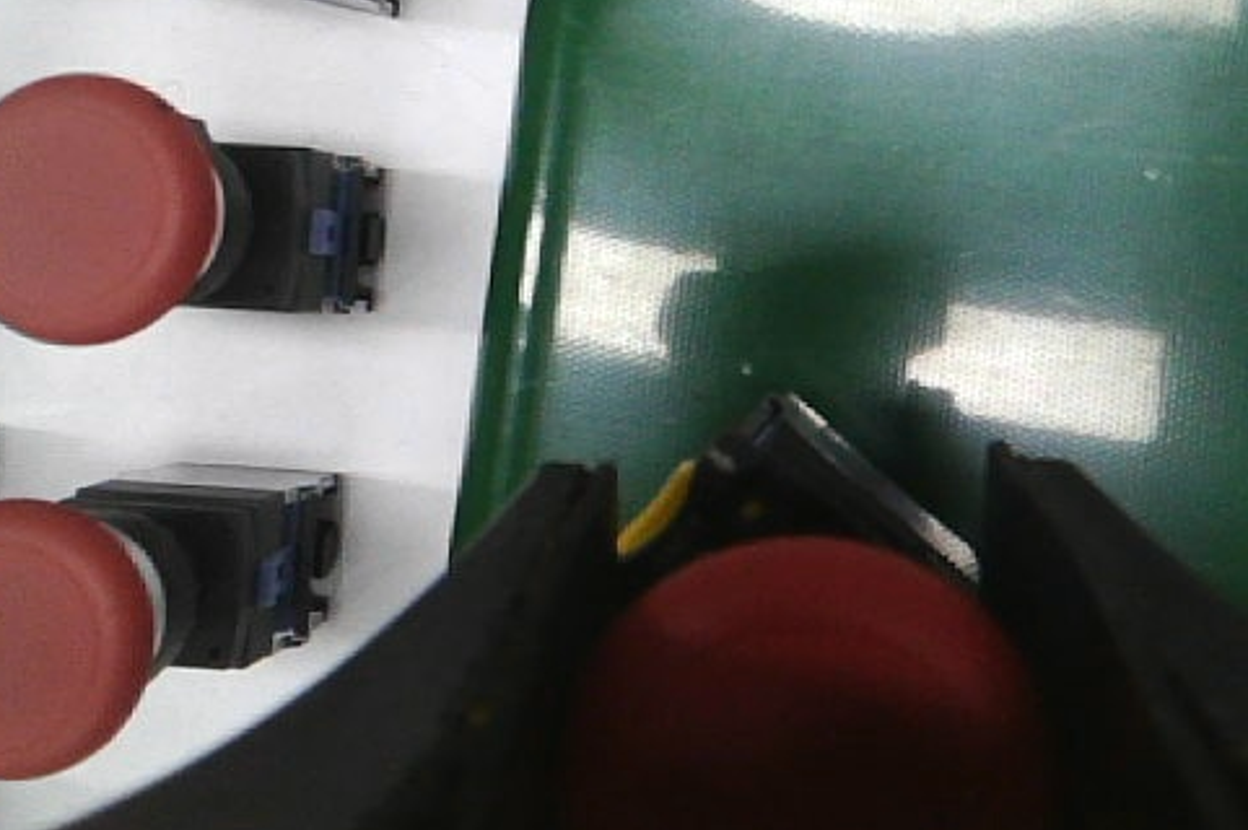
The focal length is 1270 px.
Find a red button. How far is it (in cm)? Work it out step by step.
Pixel: (94, 211)
Edges: (92, 76), (92, 343)
Size in pixels = 343 - 76 = 267 px
Actual size ≈ 3.7 cm
Depth = focal length × actual size / size in pixels = 1270 × 3.7 / 267 = 17.6 cm
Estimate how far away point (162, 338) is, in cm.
25.2
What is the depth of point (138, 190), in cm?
17.6
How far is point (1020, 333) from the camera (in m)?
0.178
